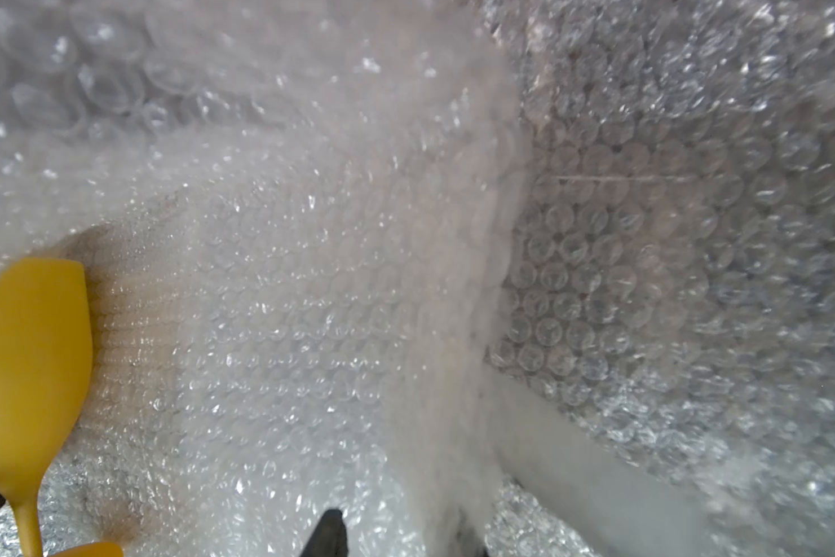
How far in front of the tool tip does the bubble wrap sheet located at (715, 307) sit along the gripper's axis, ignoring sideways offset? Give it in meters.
The bubble wrap sheet located at (715, 307): 0.05 m.

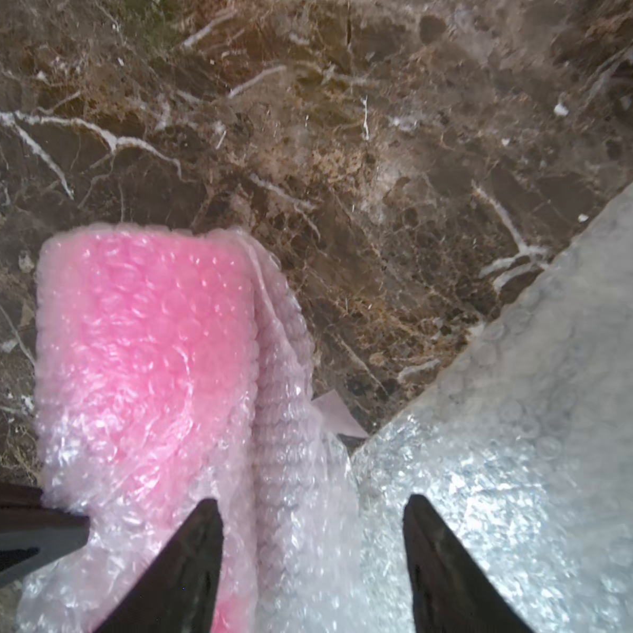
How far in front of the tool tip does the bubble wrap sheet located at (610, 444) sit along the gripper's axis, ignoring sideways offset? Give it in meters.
The bubble wrap sheet located at (610, 444): 0.06 m.

